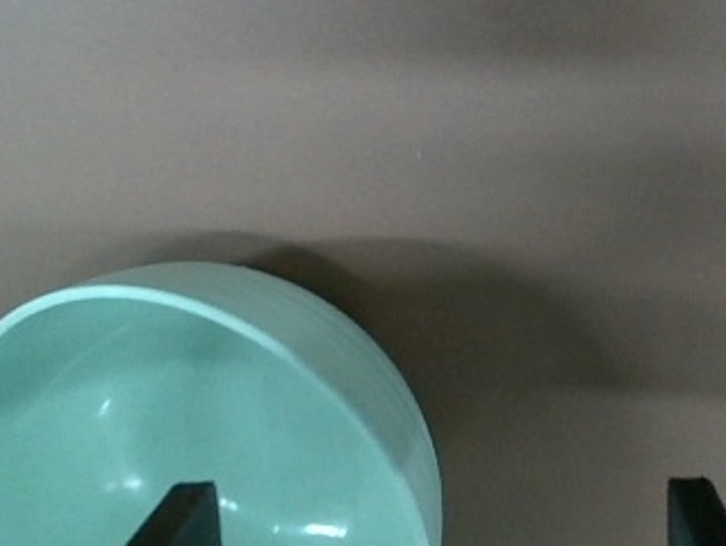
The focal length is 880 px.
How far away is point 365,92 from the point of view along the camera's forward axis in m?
0.23

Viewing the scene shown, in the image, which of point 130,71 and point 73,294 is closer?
point 73,294

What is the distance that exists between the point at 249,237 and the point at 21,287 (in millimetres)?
88

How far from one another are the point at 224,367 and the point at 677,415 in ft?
0.44

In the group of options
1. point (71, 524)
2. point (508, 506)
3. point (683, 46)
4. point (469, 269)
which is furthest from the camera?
point (71, 524)

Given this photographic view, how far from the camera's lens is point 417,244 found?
240mm

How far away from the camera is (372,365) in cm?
22.6

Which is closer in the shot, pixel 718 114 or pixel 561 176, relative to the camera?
pixel 718 114

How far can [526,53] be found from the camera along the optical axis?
0.21m

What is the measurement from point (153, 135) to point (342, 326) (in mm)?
80

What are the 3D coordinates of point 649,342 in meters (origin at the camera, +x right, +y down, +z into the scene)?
(0.076, 0.019, 0.227)

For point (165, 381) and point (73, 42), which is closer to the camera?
point (73, 42)

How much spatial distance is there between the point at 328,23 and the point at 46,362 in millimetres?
126

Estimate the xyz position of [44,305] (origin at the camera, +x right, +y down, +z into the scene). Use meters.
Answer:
(-0.076, 0.007, 0.230)

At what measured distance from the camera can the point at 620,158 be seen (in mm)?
209

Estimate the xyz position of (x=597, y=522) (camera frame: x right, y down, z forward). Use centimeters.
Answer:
(6.9, 7.3, 25.8)

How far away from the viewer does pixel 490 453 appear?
0.26 meters

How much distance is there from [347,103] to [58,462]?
14.2 centimetres

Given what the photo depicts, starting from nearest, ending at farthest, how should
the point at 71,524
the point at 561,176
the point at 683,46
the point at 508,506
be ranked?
1. the point at 683,46
2. the point at 561,176
3. the point at 508,506
4. the point at 71,524

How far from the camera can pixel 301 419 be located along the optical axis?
276 mm

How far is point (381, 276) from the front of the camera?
0.25m

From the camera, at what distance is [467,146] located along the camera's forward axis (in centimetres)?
22.3

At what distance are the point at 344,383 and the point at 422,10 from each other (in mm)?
91
